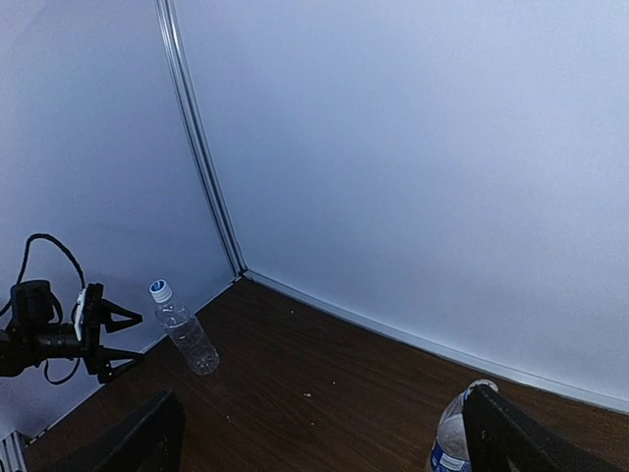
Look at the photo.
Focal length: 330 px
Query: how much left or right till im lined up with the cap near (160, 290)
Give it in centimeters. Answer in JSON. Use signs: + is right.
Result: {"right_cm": -24.5}
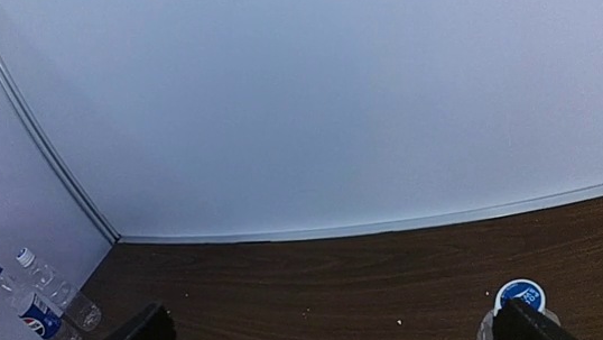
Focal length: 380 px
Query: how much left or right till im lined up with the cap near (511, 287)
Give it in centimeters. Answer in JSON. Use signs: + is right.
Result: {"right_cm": 10.4}
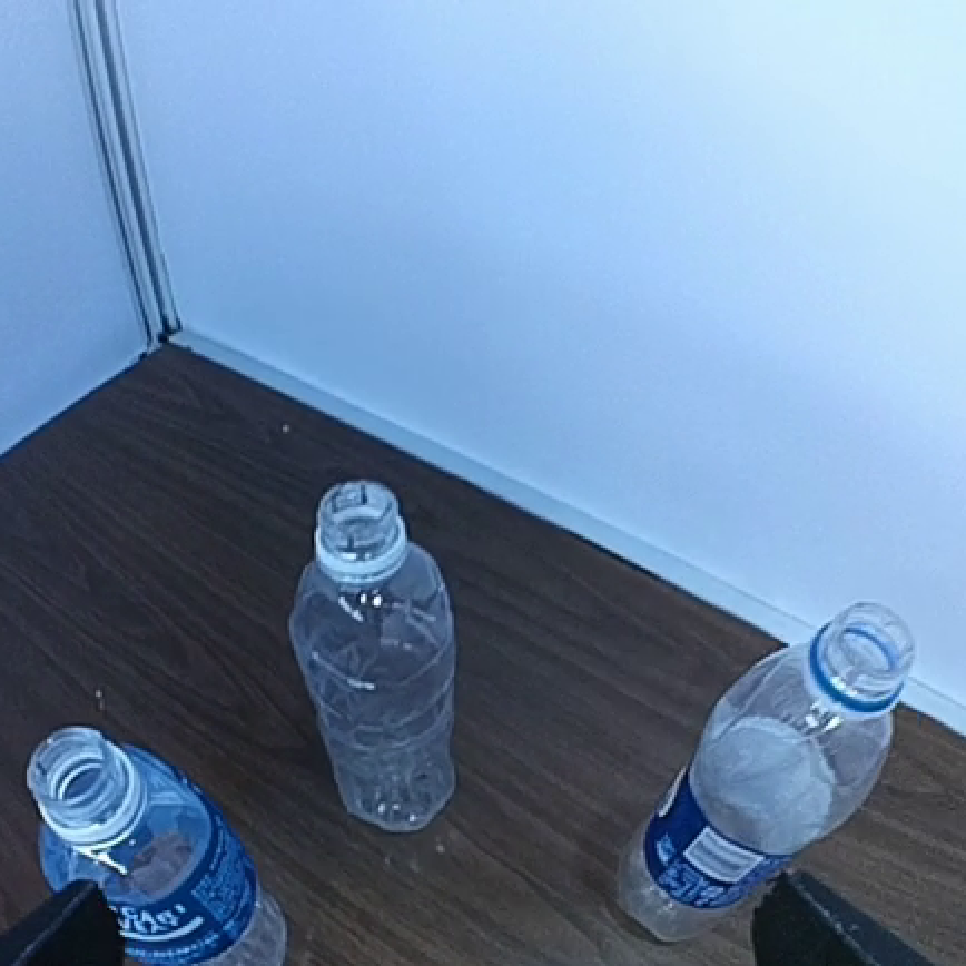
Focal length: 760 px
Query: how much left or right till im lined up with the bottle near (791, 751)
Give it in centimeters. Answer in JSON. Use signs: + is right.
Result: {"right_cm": 10.8}
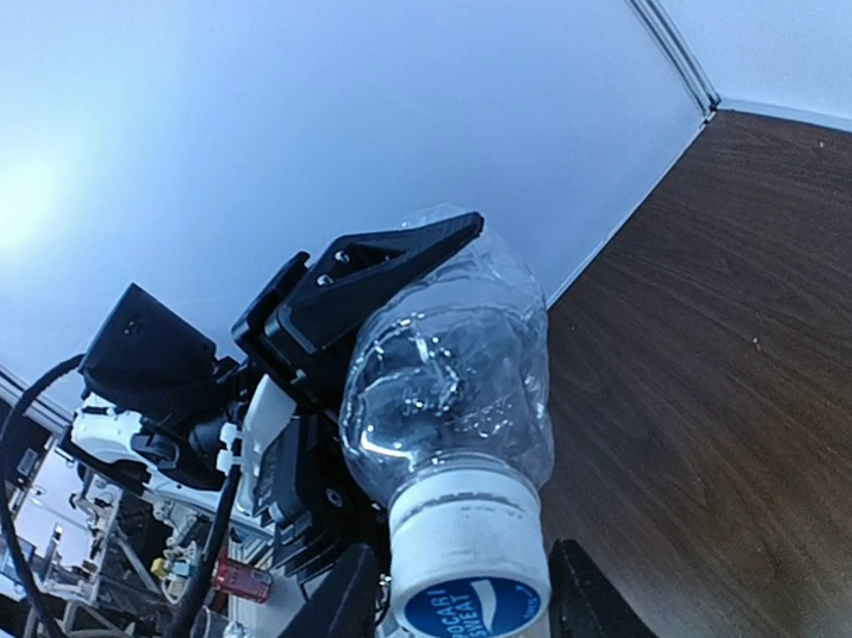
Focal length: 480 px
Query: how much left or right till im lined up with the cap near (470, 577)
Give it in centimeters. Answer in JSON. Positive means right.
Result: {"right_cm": 0.1}
